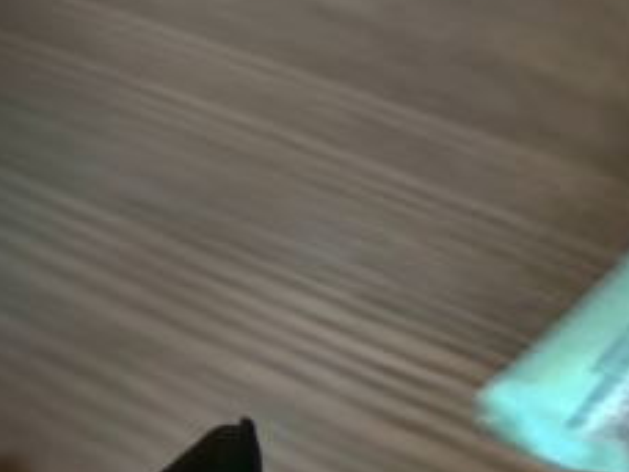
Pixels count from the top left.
- Please compare the point at (x=235, y=53) and the point at (x=175, y=423) and say which is nearer to the camera.
- the point at (x=235, y=53)
- Please compare the point at (x=200, y=429) and the point at (x=514, y=454) and say which is nearer to the camera.
- the point at (x=514, y=454)
- Please compare the point at (x=282, y=62) and the point at (x=136, y=208) and say which is nearer to the camera.
- the point at (x=282, y=62)
- Please estimate how far the point at (x=514, y=454) lies from the point at (x=200, y=429).
- 3.1 inches
- Estimate the distance from the camera to the point at (x=246, y=109).
- 7.3 inches
